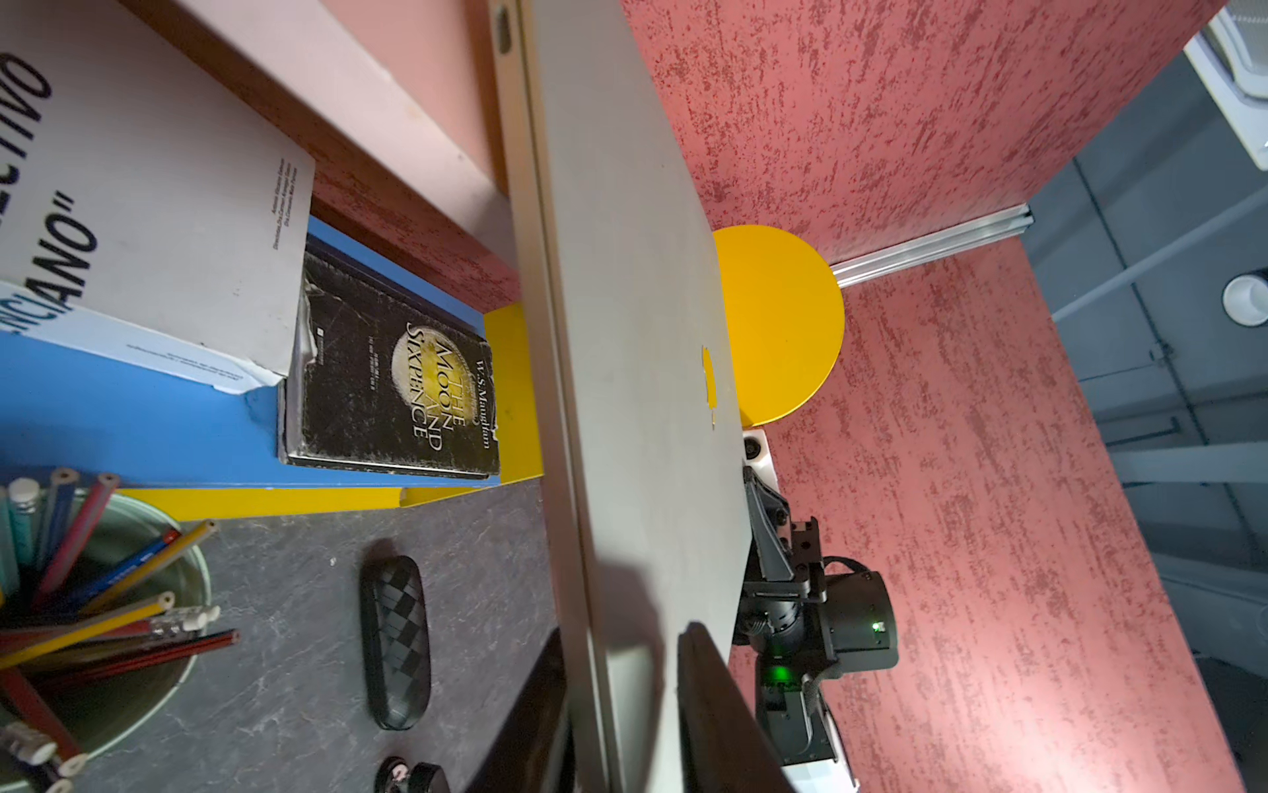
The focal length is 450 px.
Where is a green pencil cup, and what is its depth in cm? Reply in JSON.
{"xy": [112, 706], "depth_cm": 20.8}
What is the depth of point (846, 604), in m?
0.375
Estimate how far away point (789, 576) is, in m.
0.325
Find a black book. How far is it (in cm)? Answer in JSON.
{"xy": [389, 384], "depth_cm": 36.7}
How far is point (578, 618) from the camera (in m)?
0.066
